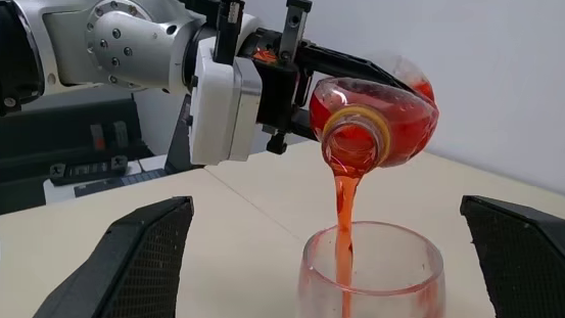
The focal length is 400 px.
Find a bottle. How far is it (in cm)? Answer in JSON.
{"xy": [369, 124], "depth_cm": 18.4}
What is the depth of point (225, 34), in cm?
19.3
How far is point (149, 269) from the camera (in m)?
0.072
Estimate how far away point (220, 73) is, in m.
0.187
